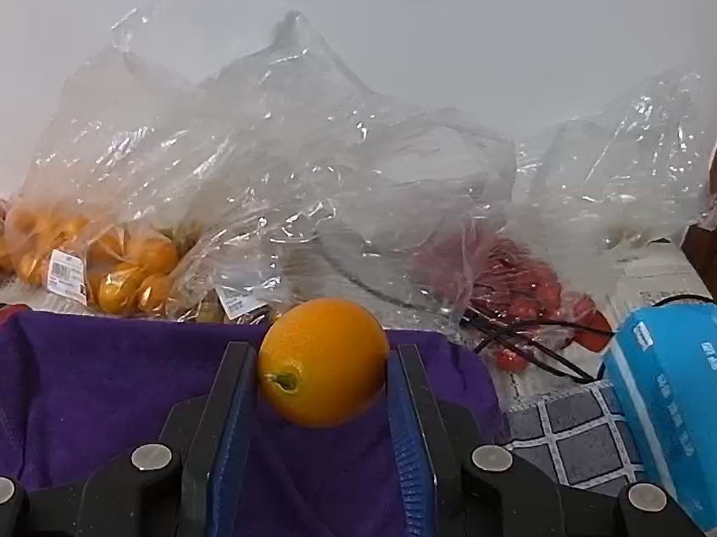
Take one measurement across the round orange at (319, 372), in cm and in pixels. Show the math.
True size ≈ 3.0 cm
Opposite edges: (312, 426), (331, 298)
Apparent size = √((331 − 312)² + (426 − 298)²) = 129 px
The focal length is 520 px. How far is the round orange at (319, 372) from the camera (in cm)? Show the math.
Depth = focal length × true size / apparent size = 520 × 3.0 / 129 = 12.1 cm
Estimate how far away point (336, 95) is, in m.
0.388
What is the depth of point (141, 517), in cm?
6.3
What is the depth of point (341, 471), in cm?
28.7
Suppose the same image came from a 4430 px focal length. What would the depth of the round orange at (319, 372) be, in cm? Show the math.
Depth = focal length × true size / apparent size = 4430 × 3.0 / 129 = 103.0 cm
